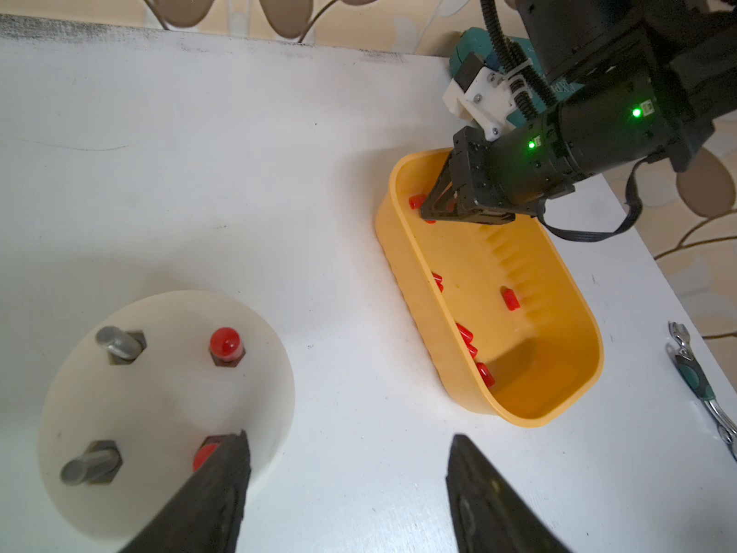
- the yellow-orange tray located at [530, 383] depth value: 32.5 cm
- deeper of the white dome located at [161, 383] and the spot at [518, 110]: The spot at [518, 110]
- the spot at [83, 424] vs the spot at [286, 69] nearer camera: The spot at [83, 424]
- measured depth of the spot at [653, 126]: 20.1 cm
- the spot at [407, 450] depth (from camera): 26.6 cm
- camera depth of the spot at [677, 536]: 34.7 cm
